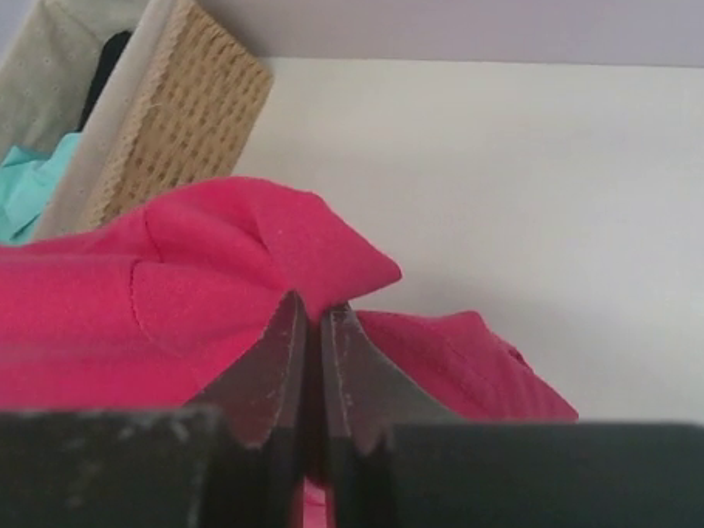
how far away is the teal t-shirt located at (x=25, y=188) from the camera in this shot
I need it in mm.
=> 677
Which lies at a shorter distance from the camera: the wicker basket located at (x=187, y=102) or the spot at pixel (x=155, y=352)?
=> spot at pixel (x=155, y=352)
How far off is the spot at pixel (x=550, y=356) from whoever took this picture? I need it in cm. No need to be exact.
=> 46
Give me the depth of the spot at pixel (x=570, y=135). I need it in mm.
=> 513
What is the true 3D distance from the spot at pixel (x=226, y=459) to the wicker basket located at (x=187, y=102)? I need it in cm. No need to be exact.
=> 63
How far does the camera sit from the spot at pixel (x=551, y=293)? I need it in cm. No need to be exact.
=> 48
